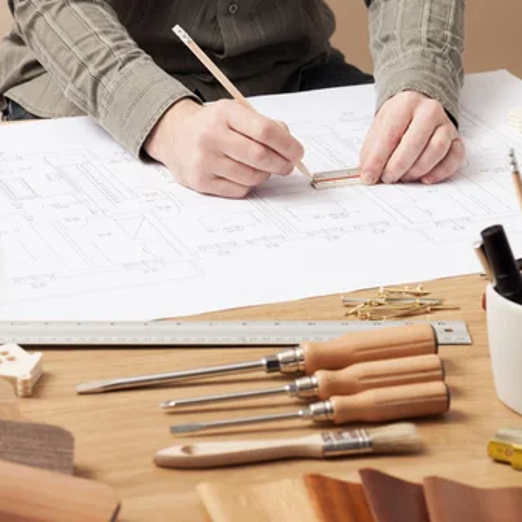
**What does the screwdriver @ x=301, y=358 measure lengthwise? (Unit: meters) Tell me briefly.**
The estimated length of the screwdriver @ x=301, y=358 is 0.208 m.

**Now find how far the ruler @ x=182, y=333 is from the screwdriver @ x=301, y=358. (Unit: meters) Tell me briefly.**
From the screwdriver @ x=301, y=358 to the ruler @ x=182, y=333 it is 0.100 m.

